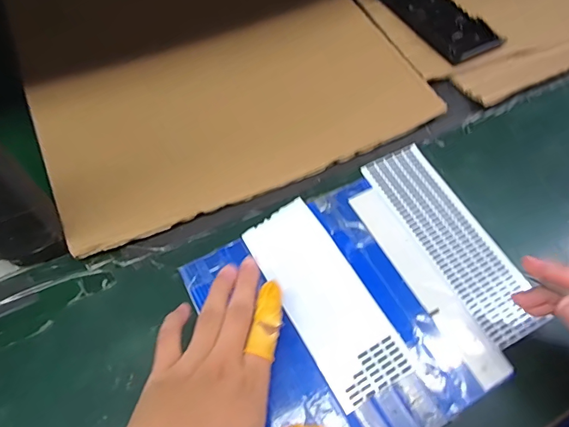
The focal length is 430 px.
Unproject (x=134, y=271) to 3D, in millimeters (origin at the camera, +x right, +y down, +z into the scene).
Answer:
(-126, 49, 372)

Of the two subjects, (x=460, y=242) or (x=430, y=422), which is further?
(x=460, y=242)

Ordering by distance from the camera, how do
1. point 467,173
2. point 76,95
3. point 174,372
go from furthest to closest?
point 76,95 > point 467,173 > point 174,372

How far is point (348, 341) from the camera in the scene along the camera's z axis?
328 mm

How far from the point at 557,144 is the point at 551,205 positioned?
3.07 inches

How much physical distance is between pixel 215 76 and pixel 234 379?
1.296ft

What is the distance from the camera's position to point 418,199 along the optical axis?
40.6cm

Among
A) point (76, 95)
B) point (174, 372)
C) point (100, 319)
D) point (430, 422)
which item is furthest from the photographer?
point (76, 95)

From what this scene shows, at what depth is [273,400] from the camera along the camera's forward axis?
310 millimetres

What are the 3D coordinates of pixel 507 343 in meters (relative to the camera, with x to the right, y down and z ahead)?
(0.181, 0.106, 0.336)

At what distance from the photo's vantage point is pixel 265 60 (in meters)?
0.546

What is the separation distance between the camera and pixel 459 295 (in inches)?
14.00

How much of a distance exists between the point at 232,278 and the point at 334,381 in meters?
0.108

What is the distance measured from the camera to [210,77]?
0.542m

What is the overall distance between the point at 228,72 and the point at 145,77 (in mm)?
97

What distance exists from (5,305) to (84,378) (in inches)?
3.62

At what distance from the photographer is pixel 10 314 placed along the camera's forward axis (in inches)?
13.89

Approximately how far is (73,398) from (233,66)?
15.83 inches

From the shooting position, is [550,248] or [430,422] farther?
[550,248]

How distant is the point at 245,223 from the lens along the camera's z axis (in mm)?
391

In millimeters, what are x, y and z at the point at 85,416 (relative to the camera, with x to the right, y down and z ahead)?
(-142, 146, 313)

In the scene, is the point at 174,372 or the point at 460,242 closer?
the point at 174,372

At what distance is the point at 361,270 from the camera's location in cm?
35.6
